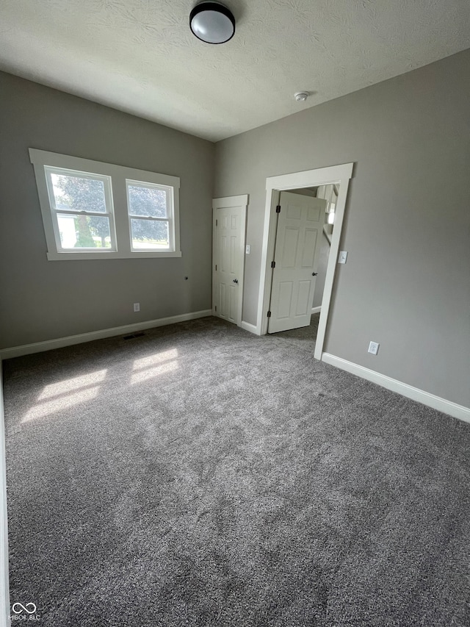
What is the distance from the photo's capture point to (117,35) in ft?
6.07

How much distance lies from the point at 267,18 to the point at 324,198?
270cm

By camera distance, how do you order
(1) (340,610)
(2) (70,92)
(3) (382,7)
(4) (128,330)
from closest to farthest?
1. (1) (340,610)
2. (3) (382,7)
3. (2) (70,92)
4. (4) (128,330)

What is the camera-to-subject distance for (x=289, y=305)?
4.02 meters

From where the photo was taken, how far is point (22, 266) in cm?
278

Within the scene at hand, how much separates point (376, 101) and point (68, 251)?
367 centimetres

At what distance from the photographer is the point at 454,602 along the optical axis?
3.51ft

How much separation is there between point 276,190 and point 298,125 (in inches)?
28.2

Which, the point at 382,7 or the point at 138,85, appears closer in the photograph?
the point at 382,7

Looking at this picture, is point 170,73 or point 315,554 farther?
point 170,73

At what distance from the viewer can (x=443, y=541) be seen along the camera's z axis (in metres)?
1.29

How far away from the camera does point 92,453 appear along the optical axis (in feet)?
5.62

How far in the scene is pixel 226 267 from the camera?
425 centimetres

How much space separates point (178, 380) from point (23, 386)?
1.45 metres

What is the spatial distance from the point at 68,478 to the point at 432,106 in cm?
381

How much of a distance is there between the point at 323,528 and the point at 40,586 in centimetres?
133

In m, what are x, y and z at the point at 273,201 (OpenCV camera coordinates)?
(0.53, -1.54, 3.37)

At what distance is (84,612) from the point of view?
983mm

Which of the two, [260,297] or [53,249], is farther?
[260,297]

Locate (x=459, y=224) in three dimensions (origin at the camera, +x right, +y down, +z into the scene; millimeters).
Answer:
(1835, -727, 2018)

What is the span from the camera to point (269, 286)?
3727 millimetres

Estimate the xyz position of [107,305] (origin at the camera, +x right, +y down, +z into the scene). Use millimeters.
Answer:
(-1809, -115, 3502)

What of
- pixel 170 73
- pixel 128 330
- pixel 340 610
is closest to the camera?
pixel 340 610
